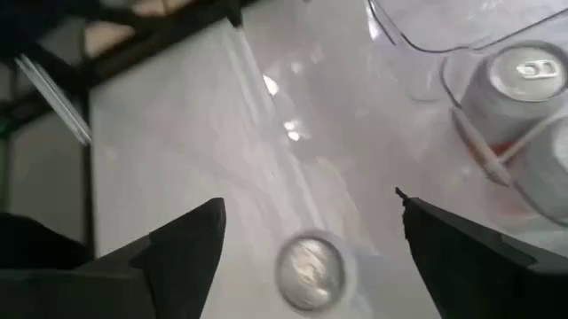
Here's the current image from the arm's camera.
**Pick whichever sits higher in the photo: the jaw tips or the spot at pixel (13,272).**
the jaw tips

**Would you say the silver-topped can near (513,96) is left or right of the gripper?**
right

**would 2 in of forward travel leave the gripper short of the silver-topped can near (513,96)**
yes

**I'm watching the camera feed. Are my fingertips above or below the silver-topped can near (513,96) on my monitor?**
below

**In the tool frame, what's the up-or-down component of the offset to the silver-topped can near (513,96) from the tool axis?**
1.0 in up

